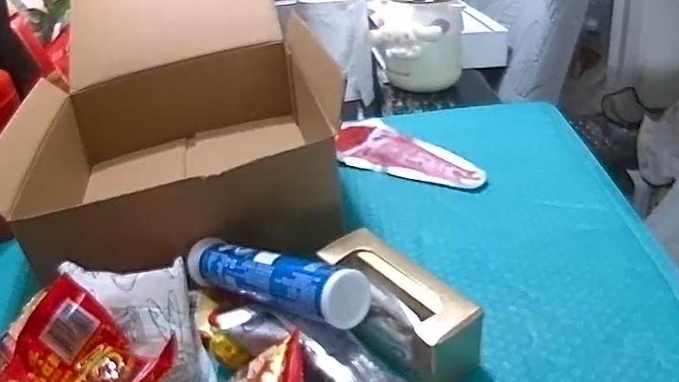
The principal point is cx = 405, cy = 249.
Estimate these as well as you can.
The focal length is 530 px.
Query: What are the camera-frame x, y, z coordinates of the blue tube, in millimeters? The axes are x right, y down, z forward.
Result: (-58, 8, 257)
Query: Identify the red-white wrapper and give its position relative to the camera as x, y, z in millimeters, using the axes x right, y down, z forward.
Result: (10, -85, 451)
Query: Can you work out the 3D position of the red packet relative to the camera? Please use x right, y down, z forward and give the numbers in millimeters.
Result: (-153, 54, 222)
